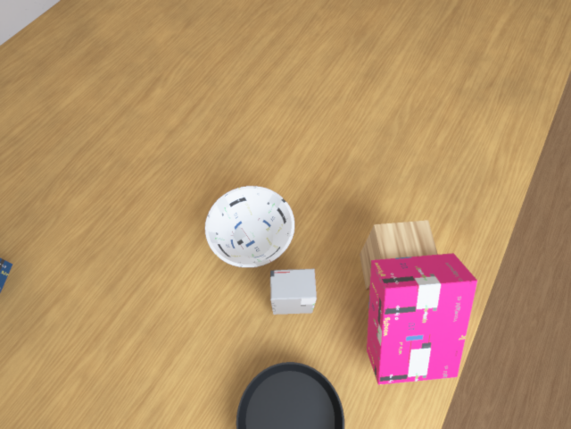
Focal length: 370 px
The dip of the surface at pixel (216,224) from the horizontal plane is 61°.
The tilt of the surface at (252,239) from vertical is 90°.
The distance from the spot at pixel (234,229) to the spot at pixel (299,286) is 0.113 m.
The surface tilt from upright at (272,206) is 29°.
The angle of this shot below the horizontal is 64°.
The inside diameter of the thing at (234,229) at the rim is 0.079 m.
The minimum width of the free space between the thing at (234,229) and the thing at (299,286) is 0.014 m.
